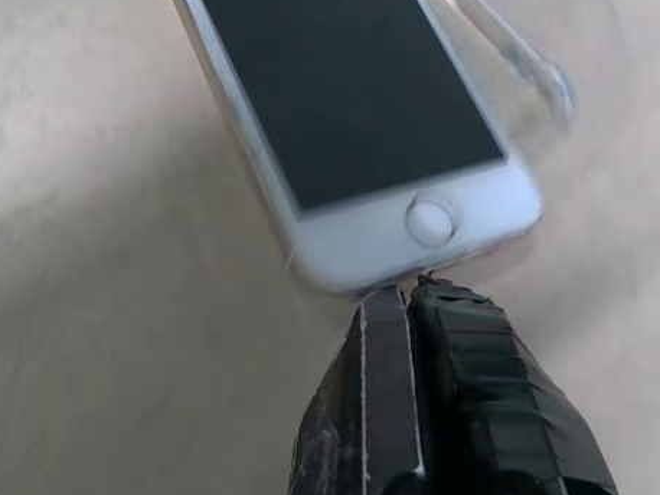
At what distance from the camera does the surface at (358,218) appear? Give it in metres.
0.112 metres
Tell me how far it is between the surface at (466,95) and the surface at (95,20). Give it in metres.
0.086 metres
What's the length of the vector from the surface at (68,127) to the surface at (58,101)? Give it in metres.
0.007 metres
